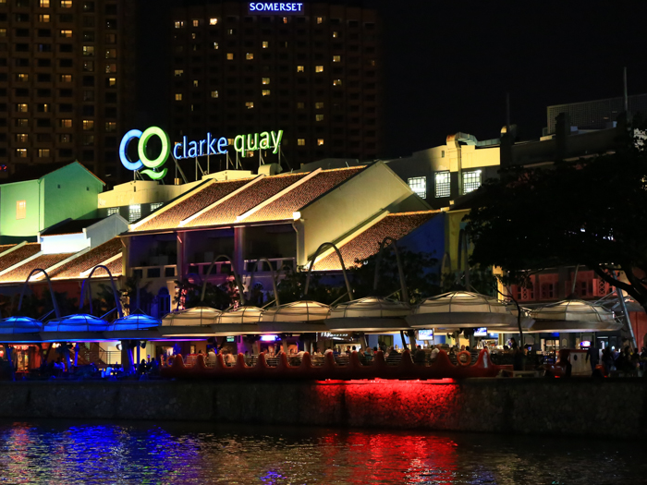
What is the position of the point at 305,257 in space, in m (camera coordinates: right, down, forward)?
(-1.29, 1.06, 79.74)

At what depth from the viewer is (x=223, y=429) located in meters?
53.5

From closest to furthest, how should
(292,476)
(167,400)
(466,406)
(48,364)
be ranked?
1. (292,476)
2. (466,406)
3. (167,400)
4. (48,364)

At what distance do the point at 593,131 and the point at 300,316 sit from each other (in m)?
30.3

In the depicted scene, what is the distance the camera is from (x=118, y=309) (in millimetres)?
69872

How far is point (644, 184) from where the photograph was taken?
46.6 m

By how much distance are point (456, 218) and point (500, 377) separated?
29.7m

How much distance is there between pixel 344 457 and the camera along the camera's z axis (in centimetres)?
4113

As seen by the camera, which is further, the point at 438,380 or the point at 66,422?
the point at 66,422

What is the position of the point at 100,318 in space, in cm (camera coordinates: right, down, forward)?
(-1361, 462, 6767)

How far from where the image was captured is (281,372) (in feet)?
180

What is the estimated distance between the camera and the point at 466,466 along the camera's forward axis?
1502 inches

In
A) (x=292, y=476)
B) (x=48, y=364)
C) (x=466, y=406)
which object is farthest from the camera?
(x=48, y=364)

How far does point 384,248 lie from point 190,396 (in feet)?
64.2

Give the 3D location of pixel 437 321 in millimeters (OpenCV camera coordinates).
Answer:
(4993, 3478, 48763)

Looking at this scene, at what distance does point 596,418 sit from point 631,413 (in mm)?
1503

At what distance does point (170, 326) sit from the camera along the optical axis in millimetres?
61468

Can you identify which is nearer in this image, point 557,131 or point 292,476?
point 292,476

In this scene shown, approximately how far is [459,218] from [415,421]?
1147 inches

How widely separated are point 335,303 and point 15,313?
94.9ft

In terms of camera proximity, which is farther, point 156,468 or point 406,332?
point 406,332

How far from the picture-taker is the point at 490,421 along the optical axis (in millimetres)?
46945

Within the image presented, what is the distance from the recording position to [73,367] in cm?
6858
